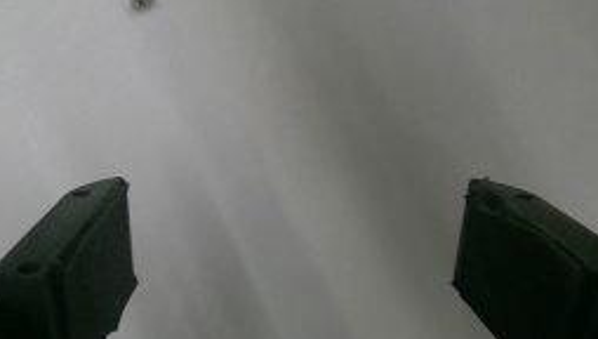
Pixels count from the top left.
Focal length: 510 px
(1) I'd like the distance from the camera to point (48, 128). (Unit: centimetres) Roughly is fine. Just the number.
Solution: 14
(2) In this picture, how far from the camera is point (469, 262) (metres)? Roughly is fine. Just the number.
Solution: 0.10
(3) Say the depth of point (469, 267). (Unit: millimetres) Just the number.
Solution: 100
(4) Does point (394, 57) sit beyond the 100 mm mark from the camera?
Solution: Yes
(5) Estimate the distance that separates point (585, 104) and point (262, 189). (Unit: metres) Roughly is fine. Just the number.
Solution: 0.11
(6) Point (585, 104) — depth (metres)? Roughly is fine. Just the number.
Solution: 0.17
